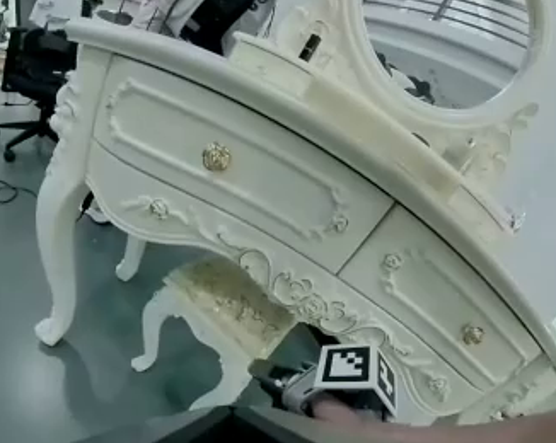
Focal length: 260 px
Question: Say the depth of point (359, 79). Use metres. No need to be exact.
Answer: 0.60

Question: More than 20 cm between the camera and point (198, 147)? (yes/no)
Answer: Yes

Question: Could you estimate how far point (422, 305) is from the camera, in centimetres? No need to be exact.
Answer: 33

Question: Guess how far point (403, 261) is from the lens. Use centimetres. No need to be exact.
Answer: 32

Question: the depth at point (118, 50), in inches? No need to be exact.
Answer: 10

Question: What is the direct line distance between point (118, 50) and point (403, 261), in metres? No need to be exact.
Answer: 0.43

